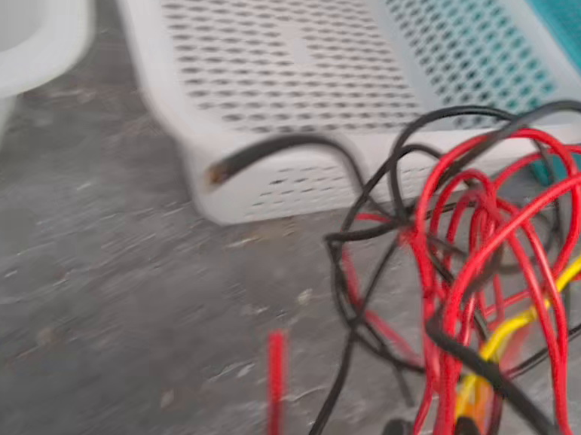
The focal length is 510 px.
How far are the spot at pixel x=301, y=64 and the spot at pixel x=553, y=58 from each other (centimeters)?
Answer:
It comes to 18.0 cm.
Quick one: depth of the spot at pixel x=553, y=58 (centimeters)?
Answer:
I'd say 30.0 cm.
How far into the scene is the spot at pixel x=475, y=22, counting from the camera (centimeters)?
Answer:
About 35.0 cm from the camera.
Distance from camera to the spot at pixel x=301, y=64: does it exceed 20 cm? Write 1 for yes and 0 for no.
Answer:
1
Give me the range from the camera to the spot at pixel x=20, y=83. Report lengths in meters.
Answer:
Roughly 0.172 m.
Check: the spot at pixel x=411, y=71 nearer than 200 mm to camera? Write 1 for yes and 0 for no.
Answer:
0
